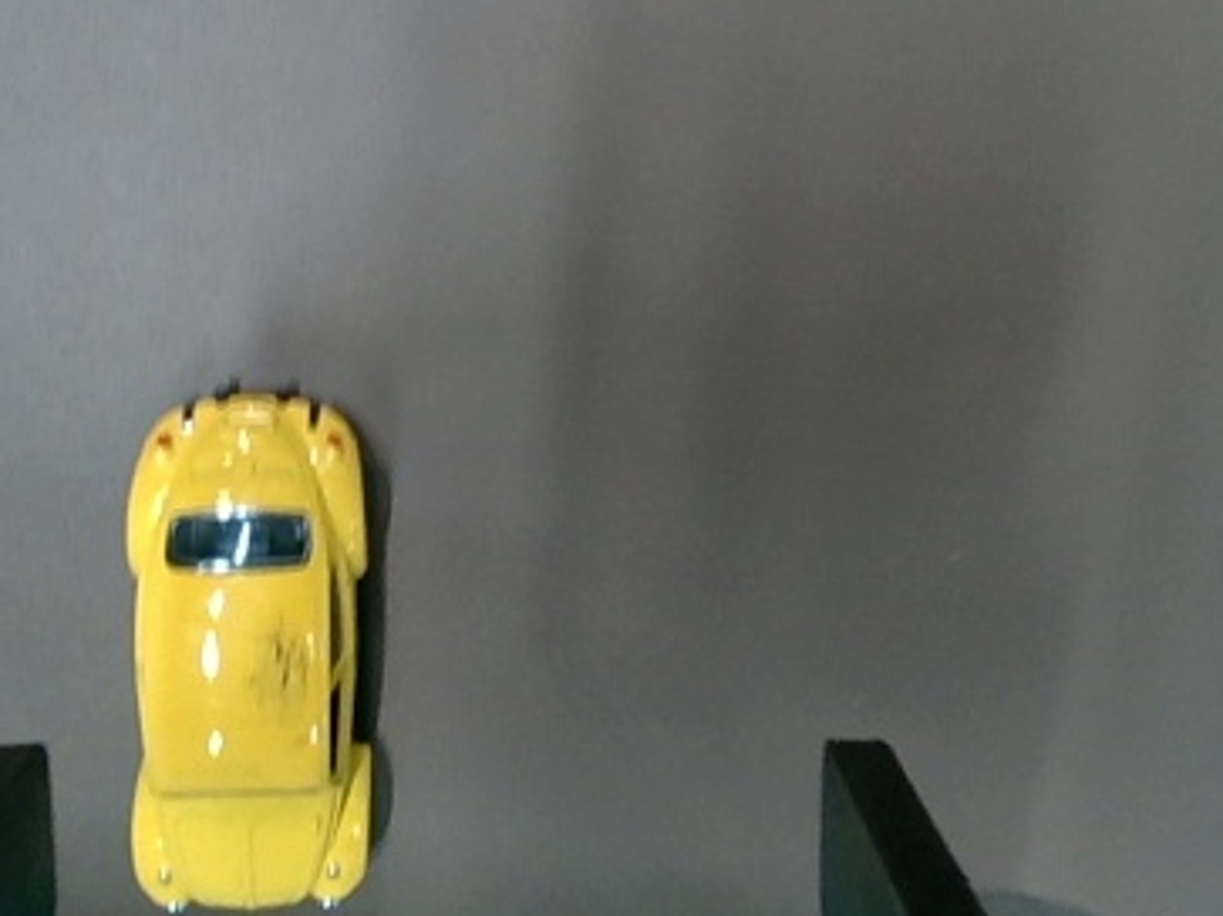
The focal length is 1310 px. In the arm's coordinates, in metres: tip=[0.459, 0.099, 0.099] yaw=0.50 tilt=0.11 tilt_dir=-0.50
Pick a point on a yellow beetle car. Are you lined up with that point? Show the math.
Yellow beetle car: at (247, 651)
Where the gripper would land: (440, 482)
Offset right in the picture ~ -0.035 m
Offset up in the picture ~ -0.018 m
Picture right, in the arm's axes = (cos(yaw), sin(yaw)) = (cos(0.50), sin(0.50)) = (0.878, 0.479)
Picture up, in the arm's axes = (-sin(yaw), cos(yaw)) = (-0.479, 0.878)
Move = offset right * picture right + offset up * picture up = -0.035 * (0.878, 0.479) + (-0.018) * (-0.479, 0.878) = (-0.022, -0.033) m
New position = tip + move = (0.459, 0.099) + (-0.022, -0.033) = (0.437, 0.066) m
Distance to move = sqrt((-0.022)**2 + (-0.033)**2) = 0.040 m
Lined up (within 0.02 m)? 0.040 >= 0.02, so no
